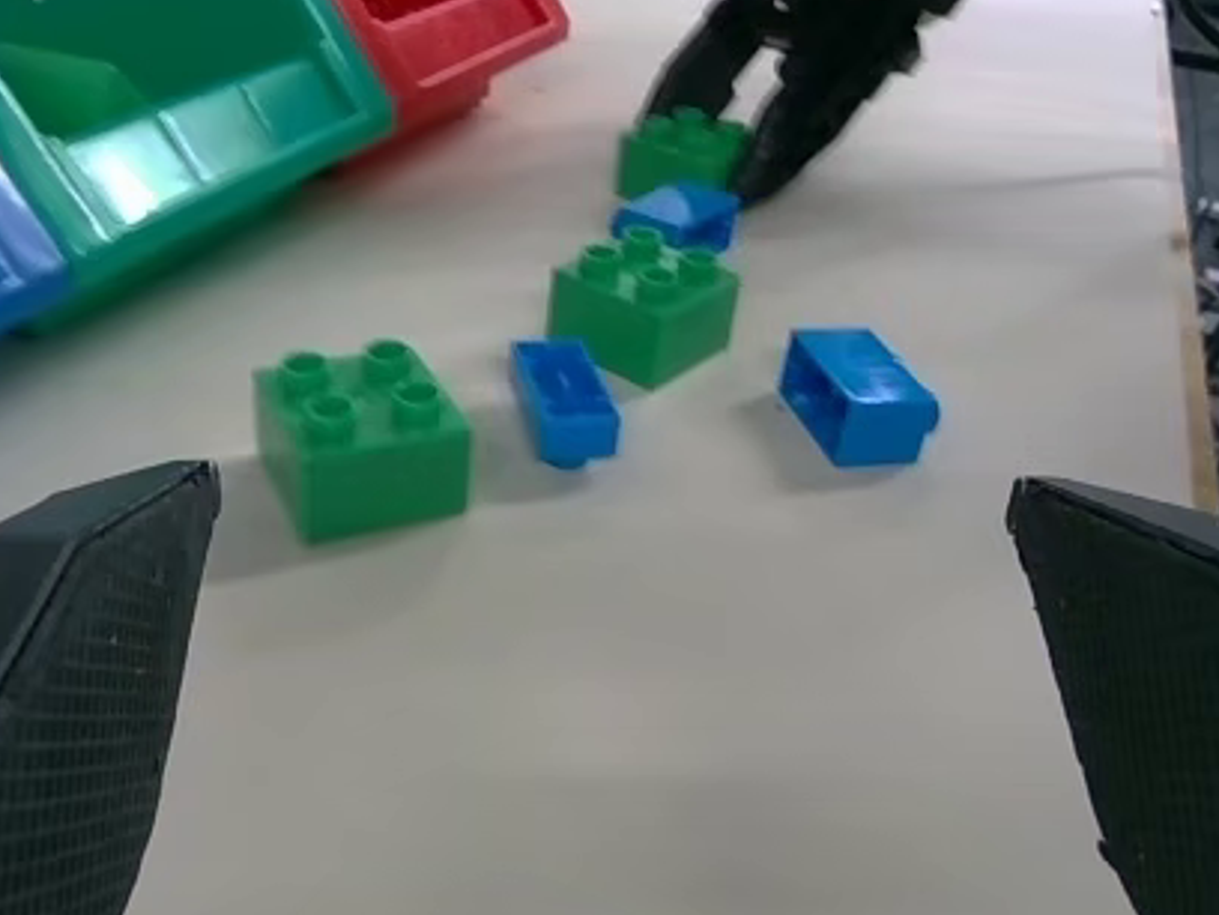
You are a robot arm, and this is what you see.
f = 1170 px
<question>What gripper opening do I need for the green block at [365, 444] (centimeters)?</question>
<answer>3.8cm.</answer>
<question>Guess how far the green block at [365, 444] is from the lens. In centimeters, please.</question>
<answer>20.2cm.</answer>
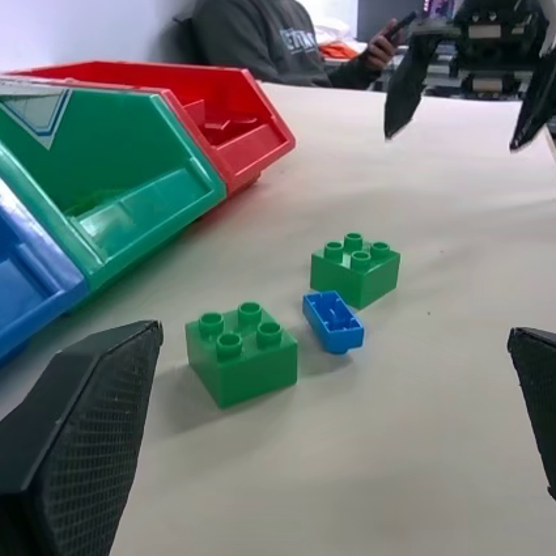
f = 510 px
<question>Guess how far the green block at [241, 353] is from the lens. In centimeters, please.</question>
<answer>18.1cm.</answer>
